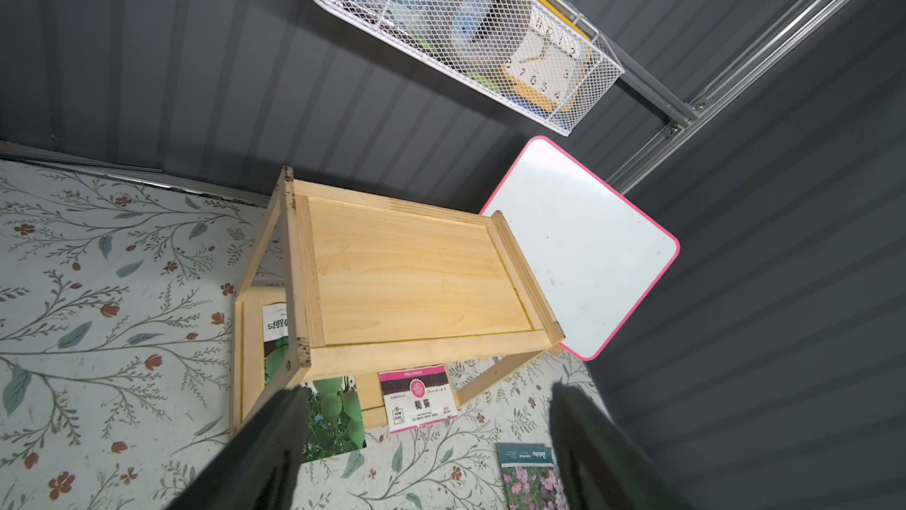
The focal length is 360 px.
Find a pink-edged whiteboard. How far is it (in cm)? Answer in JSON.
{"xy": [598, 252], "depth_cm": 65.5}
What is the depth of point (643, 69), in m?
0.616
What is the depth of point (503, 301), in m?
0.418
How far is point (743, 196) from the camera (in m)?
0.658
